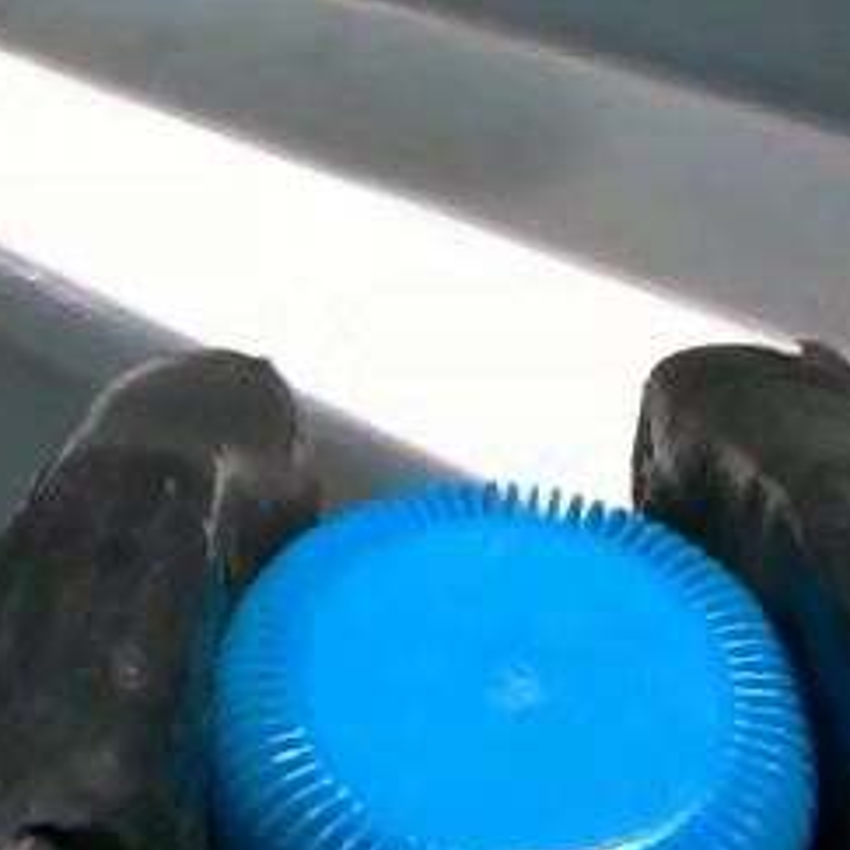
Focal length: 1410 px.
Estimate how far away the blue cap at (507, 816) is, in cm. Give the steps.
True span ≈ 2.8 cm
Endpoints: (215, 816), (813, 816)
Span in pixels = 813 - 215 = 598 px
Distance = focal length × true span / span in pixels = 1410 × 2.8 / 598 = 6.6 cm
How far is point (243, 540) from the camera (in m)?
0.076
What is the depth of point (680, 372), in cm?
9.4
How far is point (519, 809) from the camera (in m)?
0.062
